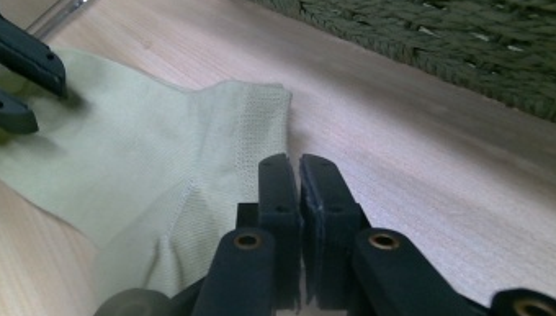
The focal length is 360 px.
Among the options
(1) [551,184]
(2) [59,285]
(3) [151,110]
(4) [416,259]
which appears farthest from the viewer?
(3) [151,110]

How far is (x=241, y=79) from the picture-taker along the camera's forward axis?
16.3 cm

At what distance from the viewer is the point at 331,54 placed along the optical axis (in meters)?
0.155

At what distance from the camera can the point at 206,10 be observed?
0.631 feet

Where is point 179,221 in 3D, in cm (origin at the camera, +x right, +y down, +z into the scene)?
(-3.4, 2.2, 11.9)

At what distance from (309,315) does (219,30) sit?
0.463 ft

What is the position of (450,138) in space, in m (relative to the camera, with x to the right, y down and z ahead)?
(0.059, -0.007, 0.124)

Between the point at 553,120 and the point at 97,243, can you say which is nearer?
the point at 553,120

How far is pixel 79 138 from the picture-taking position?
0.170m

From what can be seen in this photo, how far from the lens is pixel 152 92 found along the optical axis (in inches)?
6.75

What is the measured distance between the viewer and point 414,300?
0.178 feet

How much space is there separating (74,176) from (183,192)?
2.74 inches

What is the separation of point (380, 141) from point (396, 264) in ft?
0.245

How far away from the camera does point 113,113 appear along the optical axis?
6.76 inches

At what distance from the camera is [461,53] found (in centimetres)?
12.0

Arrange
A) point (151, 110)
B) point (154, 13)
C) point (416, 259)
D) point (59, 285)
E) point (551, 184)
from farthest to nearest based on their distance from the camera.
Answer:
point (154, 13) > point (151, 110) > point (59, 285) > point (551, 184) > point (416, 259)

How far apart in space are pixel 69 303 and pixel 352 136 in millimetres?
128

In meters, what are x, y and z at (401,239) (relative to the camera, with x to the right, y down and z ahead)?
(0.024, 0.016, 0.069)

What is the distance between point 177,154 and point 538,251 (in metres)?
0.125

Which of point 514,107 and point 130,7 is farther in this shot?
point 130,7

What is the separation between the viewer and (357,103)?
0.140 m

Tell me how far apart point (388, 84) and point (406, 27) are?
22 millimetres
